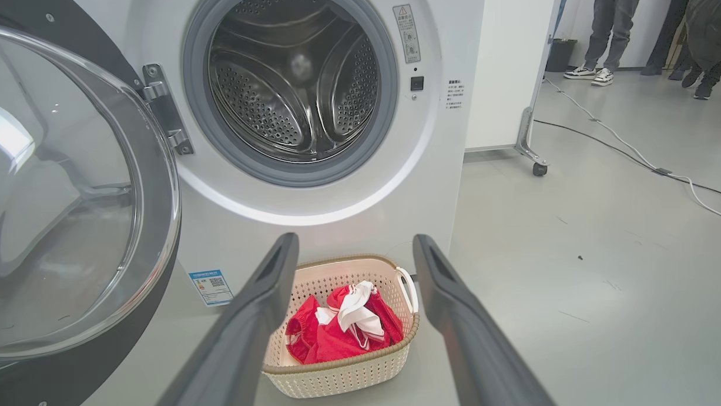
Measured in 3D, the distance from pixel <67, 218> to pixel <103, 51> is 7.6 inches.
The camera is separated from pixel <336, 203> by 22.4 inches.
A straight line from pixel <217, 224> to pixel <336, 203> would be 8.9 inches long.
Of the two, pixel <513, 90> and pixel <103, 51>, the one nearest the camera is pixel <103, 51>.
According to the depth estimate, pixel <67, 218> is 10.3 inches from the camera.
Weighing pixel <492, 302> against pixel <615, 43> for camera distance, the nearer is pixel <492, 302>.
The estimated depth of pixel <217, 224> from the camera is 21.2 inches.
